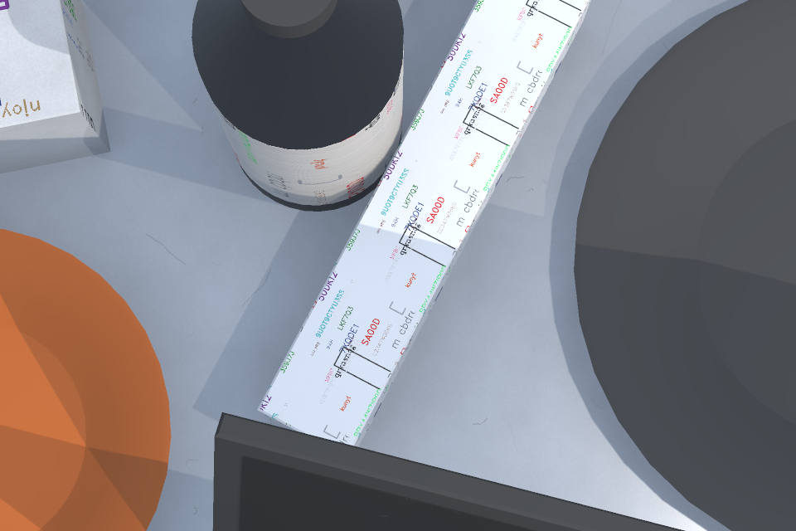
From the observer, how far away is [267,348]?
72.1 cm

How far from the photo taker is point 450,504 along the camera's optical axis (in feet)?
1.71

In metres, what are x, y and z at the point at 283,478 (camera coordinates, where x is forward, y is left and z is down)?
(0.532, 0.034, 0.062)

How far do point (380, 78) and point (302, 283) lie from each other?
15.8cm

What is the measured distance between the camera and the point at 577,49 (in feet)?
2.42

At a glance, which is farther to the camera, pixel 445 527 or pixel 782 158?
pixel 782 158

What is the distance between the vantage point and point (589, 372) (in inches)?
28.34

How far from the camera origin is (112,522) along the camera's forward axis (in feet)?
2.28

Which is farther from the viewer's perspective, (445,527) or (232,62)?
(232,62)

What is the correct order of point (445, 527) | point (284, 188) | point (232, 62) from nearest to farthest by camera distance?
point (445, 527) → point (232, 62) → point (284, 188)

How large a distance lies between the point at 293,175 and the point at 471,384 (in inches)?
4.83

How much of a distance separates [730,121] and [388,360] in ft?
0.57

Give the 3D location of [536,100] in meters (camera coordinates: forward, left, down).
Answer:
(0.687, -0.052, -0.062)

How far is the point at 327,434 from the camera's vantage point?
0.67 meters

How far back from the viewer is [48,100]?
2.165 ft

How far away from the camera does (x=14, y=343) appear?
717mm

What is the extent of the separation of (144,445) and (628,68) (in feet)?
0.81

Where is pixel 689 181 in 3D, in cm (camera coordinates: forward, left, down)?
(72.3, -11.6, -3.4)

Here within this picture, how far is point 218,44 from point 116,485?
206 millimetres

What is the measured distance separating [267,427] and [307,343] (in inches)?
6.01

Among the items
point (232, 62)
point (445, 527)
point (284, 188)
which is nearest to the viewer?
point (445, 527)

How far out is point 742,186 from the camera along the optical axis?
72.6 cm

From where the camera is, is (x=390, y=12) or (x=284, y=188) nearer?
(x=390, y=12)
